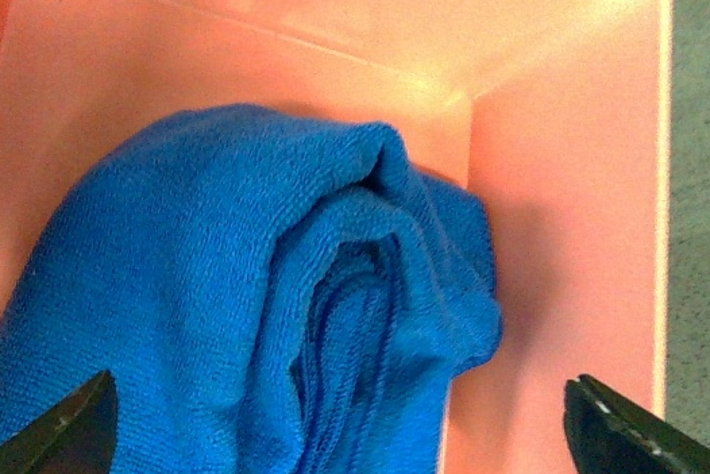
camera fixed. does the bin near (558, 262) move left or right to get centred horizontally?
left
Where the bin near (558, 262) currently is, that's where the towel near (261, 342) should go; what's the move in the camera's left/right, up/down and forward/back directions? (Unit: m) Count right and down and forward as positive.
0.112, -0.025, 0.036
